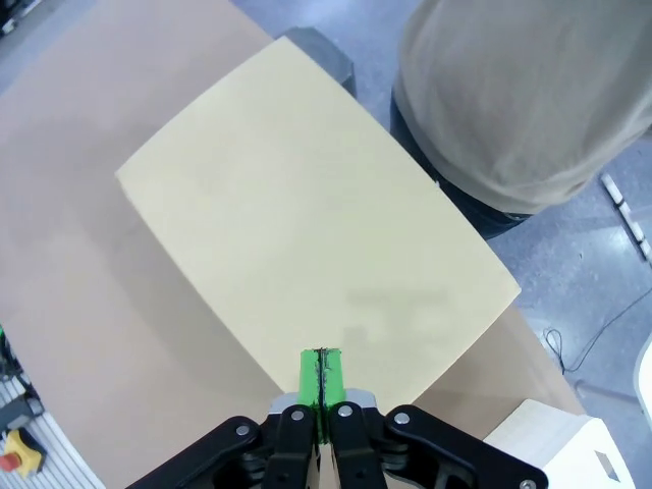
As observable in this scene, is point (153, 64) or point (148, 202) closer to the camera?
point (148, 202)

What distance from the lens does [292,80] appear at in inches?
12.48

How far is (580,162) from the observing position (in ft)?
1.06

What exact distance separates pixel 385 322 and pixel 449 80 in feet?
1.00

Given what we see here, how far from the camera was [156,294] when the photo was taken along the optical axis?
1.362 feet

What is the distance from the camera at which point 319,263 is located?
0.30 meters

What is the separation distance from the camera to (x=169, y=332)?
1.345ft

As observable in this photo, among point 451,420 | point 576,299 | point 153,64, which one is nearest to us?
point 451,420

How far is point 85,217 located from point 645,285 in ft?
6.68

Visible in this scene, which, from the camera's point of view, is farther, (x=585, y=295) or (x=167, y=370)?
(x=585, y=295)

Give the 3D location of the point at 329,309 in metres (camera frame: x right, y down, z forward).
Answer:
(0.003, 0.046, 0.294)

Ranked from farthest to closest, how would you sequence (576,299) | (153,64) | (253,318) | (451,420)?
(576,299) → (153,64) → (451,420) → (253,318)

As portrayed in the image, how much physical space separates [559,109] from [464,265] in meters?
0.19

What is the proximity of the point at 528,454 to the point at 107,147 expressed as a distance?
2.093ft

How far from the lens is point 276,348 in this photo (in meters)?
0.29

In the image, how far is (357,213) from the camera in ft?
0.99

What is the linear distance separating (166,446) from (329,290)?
12.35 inches

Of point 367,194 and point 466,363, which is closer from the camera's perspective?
point 367,194

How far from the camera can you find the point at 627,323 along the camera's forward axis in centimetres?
125.2

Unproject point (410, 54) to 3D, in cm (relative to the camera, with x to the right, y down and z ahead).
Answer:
(11.7, -27.7, 45.8)

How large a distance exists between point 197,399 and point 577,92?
0.53m

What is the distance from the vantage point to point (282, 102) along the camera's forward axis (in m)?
0.32

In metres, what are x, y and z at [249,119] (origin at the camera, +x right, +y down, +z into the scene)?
(-0.070, -0.119, 0.313)
